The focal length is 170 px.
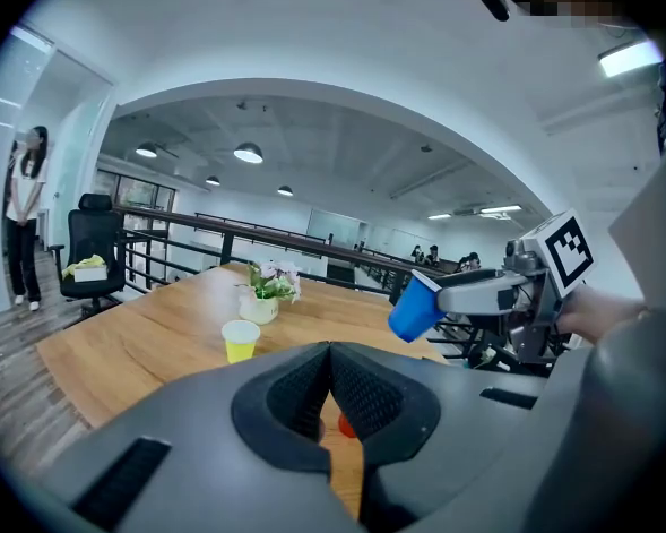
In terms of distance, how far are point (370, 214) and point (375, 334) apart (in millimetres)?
5560

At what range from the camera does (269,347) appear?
1.267 ft

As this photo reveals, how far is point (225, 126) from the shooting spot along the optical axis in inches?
116.76

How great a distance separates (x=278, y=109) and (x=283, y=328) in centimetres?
413.2

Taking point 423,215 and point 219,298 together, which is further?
point 423,215

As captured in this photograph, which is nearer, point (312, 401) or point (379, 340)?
point (312, 401)

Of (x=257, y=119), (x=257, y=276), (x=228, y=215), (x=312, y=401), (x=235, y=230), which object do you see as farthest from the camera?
(x=228, y=215)

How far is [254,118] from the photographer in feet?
9.273

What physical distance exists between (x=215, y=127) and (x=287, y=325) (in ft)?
17.159

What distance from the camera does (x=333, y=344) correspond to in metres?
0.106

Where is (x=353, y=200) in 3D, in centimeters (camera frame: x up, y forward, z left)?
(224.1, 555.7, -70.4)

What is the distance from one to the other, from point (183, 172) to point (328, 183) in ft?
15.108

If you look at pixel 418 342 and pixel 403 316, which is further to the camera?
pixel 418 342

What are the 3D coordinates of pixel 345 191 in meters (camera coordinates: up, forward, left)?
(2.536, 5.472, -0.433)

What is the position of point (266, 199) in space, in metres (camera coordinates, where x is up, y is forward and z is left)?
(2.309, 5.396, 2.303)

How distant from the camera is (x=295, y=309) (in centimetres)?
63.1

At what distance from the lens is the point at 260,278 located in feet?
1.517

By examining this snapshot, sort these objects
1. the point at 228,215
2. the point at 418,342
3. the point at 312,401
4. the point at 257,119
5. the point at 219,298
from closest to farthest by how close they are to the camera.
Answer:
the point at 312,401 → the point at 219,298 → the point at 418,342 → the point at 257,119 → the point at 228,215

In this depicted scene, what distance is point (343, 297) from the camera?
92.6cm

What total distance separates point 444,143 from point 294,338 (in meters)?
1.963

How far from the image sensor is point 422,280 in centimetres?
18.5

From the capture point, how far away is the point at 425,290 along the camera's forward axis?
17.5 cm

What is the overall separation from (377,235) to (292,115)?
4357 mm
